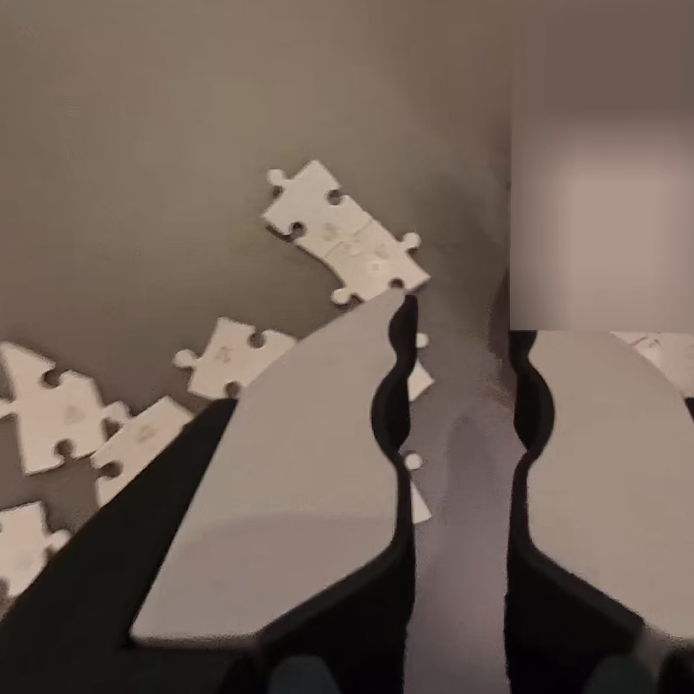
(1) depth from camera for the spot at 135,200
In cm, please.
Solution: 22.3 centimeters
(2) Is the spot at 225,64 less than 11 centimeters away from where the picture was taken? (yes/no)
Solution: No
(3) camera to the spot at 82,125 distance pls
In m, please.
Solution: 0.223 meters
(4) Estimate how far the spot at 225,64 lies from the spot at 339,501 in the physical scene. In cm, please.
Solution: 19.5 centimeters
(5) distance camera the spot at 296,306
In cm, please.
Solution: 22.6 centimeters
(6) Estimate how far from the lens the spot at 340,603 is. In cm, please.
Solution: 6.8 centimeters
